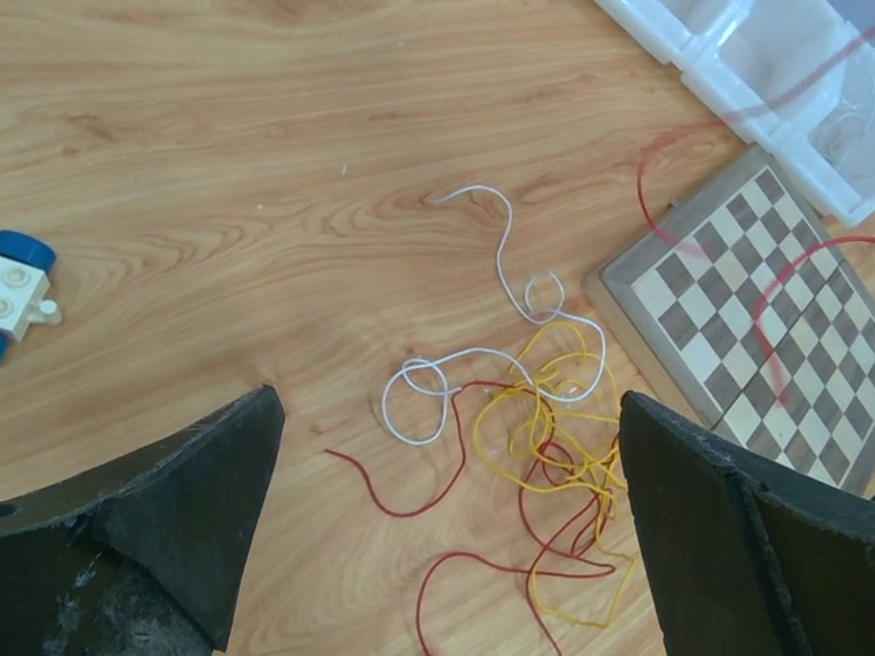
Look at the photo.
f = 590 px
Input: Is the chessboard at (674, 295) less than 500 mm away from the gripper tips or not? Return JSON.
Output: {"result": true}
